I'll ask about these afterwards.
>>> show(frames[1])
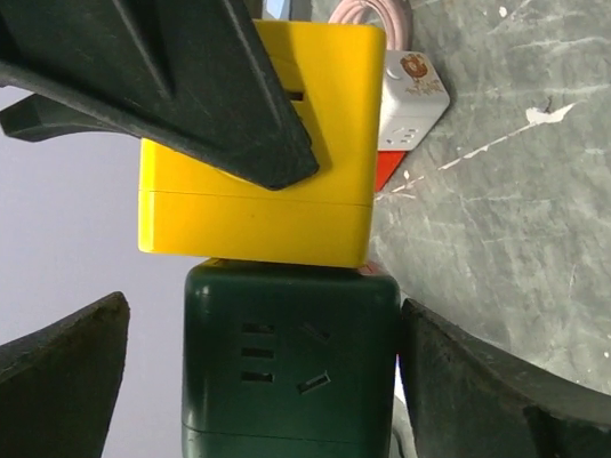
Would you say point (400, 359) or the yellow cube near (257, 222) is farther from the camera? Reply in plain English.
As for point (400, 359) and the yellow cube near (257, 222), the farther away is point (400, 359).
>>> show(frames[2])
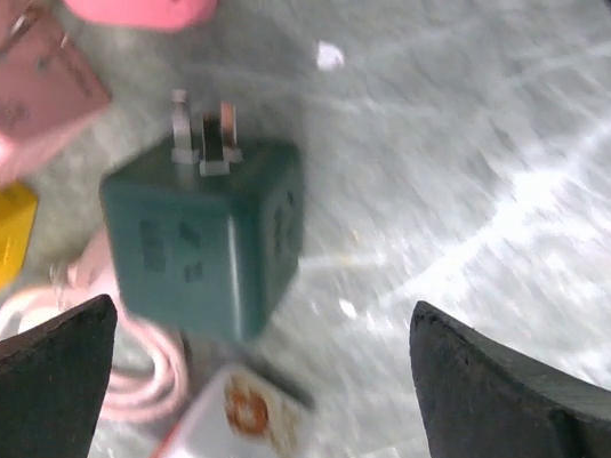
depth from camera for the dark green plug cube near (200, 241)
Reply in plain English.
Looking through the camera, the dark green plug cube near (200, 241) is about 15.2 centimetres away.
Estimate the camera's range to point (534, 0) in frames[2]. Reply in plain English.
The depth of point (534, 0) in frames[2] is 15.1 centimetres.
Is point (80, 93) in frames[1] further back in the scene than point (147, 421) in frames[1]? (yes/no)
no
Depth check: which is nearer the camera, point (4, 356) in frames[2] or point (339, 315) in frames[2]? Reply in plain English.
When point (4, 356) in frames[2] and point (339, 315) in frames[2] are compared by distance to the camera, the closer is point (4, 356) in frames[2].
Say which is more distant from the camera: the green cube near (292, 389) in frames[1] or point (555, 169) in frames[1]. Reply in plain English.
Of the green cube near (292, 389) in frames[1] and point (555, 169) in frames[1], the camera is farther from point (555, 169) in frames[1].
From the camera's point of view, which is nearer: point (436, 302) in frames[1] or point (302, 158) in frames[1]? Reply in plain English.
Between point (436, 302) in frames[1] and point (302, 158) in frames[1], the lens is nearest to point (302, 158) in frames[1].
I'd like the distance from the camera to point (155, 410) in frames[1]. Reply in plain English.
The distance between the lens and point (155, 410) in frames[1] is 70.6 centimetres.
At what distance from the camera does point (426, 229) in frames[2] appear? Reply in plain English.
Point (426, 229) in frames[2] is at a depth of 19.3 centimetres.
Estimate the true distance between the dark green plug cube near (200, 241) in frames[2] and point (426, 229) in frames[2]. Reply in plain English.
The actual distance between the dark green plug cube near (200, 241) in frames[2] and point (426, 229) in frames[2] is close to 9.0 centimetres.
